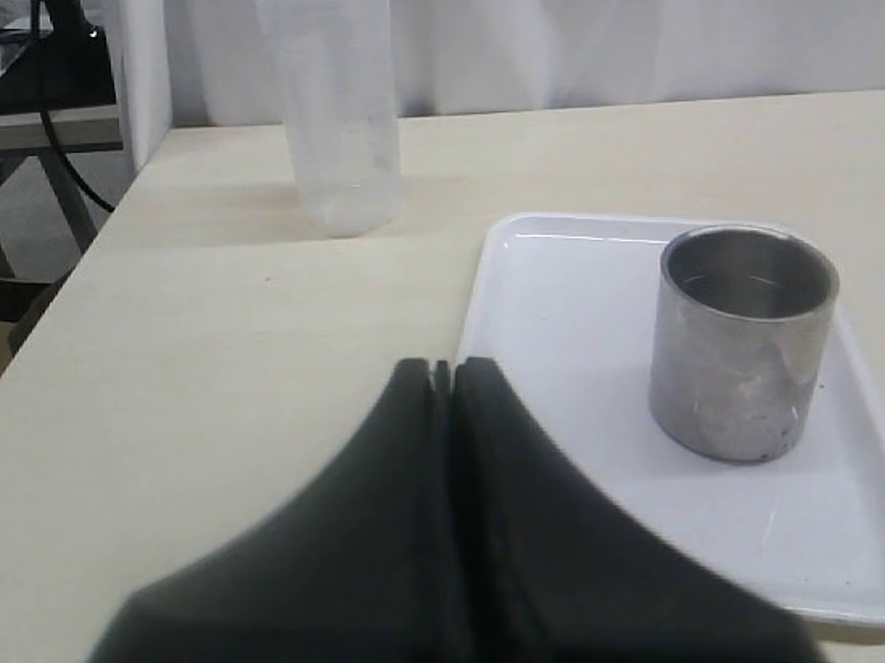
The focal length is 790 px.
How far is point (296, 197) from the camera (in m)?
0.58
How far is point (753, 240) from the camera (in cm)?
36.0
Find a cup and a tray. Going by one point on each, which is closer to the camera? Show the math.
Cup: pixel (747, 292), depth ~ 37.0 cm
Tray: pixel (823, 530), depth ~ 31.5 cm
Comparison: 31.5 < 37.0
Closer to the camera: tray
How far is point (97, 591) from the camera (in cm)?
31.1
